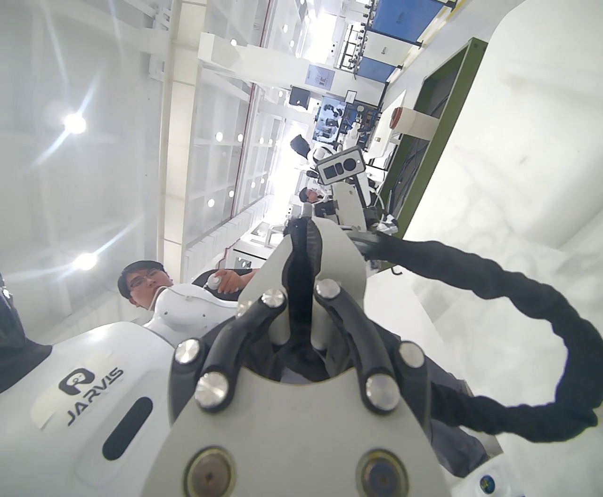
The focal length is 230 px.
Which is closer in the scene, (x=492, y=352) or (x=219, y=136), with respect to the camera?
(x=492, y=352)

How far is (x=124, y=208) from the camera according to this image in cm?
363.8

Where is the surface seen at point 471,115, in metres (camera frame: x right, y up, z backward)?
(0.356, 0.261, -0.440)

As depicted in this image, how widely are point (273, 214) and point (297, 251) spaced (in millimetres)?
6718

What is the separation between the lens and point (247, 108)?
588.6cm

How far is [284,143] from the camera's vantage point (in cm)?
646.1

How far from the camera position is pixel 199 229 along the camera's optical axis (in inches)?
223.16

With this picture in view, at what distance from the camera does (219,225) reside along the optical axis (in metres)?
6.372

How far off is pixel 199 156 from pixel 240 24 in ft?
9.245

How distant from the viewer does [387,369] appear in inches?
2.41

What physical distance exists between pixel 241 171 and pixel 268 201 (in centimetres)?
113.7

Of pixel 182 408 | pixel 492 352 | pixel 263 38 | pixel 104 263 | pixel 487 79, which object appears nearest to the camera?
pixel 182 408

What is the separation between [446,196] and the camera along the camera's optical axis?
0.460m

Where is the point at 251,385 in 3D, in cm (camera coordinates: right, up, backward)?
(-1.3, -3.9, -6.1)

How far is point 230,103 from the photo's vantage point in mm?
5197

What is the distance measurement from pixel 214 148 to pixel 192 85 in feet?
5.527

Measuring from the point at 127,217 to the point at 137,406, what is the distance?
448.2cm

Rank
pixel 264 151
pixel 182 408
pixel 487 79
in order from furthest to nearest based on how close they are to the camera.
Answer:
pixel 264 151, pixel 487 79, pixel 182 408

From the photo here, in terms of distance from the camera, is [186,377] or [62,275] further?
[62,275]

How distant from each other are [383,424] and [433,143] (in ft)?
2.474

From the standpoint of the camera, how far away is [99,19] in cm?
236.1

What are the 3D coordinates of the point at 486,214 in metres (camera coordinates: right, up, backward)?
(0.291, 0.042, -0.337)

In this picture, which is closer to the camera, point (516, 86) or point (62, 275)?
point (516, 86)
